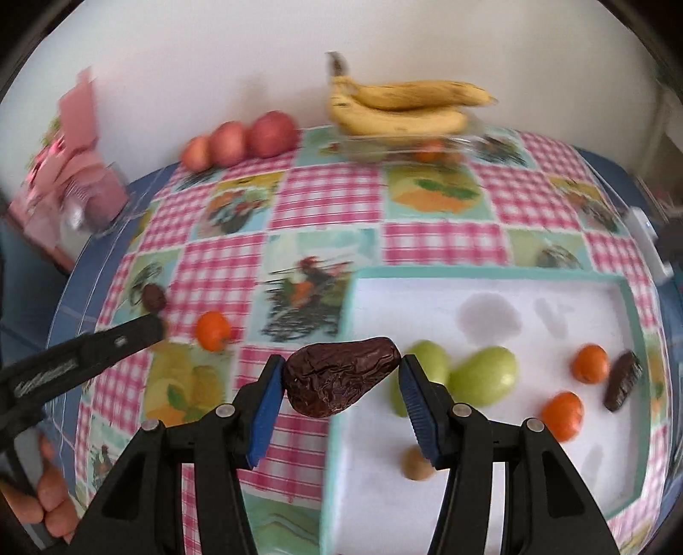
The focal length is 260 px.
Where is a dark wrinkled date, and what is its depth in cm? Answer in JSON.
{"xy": [340, 380], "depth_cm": 10.3}
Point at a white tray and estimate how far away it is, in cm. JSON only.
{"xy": [350, 299], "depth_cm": 19.0}
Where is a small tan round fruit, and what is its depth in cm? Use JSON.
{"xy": [417, 464], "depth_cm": 13.1}
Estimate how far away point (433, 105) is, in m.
0.25
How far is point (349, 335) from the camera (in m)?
0.19
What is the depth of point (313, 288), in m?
0.23
